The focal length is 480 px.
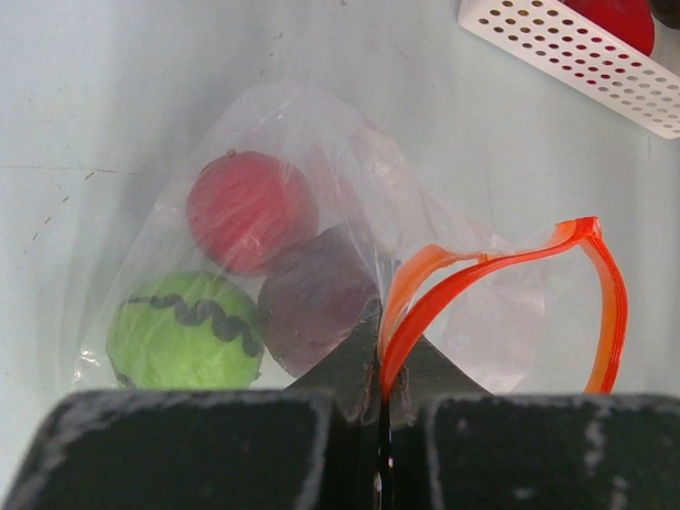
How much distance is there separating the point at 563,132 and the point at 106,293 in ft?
1.281

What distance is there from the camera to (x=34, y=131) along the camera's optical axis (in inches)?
11.74

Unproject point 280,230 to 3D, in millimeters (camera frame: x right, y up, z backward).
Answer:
(-37, 16, -310)

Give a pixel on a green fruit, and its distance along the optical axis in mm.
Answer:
(185, 332), 265 mm

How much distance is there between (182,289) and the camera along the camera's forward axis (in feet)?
0.929

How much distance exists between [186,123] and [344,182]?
112mm

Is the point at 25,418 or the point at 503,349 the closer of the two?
the point at 25,418

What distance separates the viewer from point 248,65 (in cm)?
33.5

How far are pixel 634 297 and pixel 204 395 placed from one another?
505 millimetres

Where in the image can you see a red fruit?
[250,212]

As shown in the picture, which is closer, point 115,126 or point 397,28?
point 115,126

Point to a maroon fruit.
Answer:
(311, 302)

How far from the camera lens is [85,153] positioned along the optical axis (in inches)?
12.03

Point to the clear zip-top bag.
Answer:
(287,197)

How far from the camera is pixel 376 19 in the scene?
36.5cm

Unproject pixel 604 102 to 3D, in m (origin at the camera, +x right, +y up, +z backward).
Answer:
(0.249, 0.144, -0.419)

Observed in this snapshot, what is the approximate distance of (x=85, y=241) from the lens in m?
0.304

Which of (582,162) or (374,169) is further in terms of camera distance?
(582,162)

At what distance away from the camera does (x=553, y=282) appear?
411mm

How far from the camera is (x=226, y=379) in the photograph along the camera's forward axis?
26.3 cm

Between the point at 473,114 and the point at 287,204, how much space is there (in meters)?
0.184
